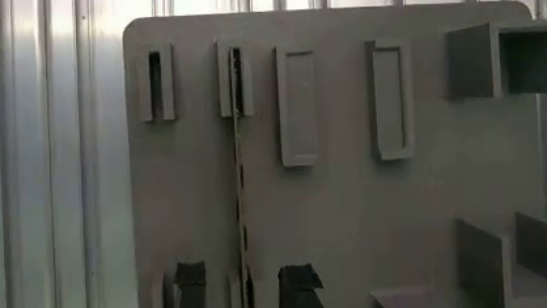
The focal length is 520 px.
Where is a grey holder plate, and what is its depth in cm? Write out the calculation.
Position in the image: (365, 159)
Edge pixels: (133, 210), (541, 185)
Size in the image = sqrt((541 - 133)^2 + (210 - 185)^2) = 409 px
Physical size ≈ 20.7 cm
Depth = focal length * physical size / size in the image = 520 * 20.7 / 409 = 26.3 cm
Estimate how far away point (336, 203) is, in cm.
25.7
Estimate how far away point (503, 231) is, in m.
0.259
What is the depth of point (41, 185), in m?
0.259
